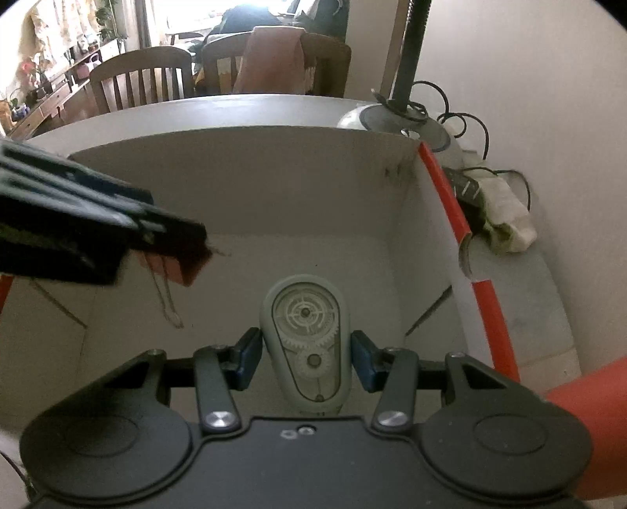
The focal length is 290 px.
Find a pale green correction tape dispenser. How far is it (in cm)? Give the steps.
Pixel: (305, 337)
Edges: (266, 347), (350, 341)
Size in the image = √((350 - 266)² + (347 - 341)²) = 84 px
True size ≈ 3.6 cm
Distance from the camera = focal length × true size / size in the image = 290 × 3.6 / 84 = 12.4 cm
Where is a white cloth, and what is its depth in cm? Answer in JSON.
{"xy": [497, 219], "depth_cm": 27.4}
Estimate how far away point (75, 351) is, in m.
0.167
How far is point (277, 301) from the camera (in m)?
0.127
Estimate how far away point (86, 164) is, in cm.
17.1
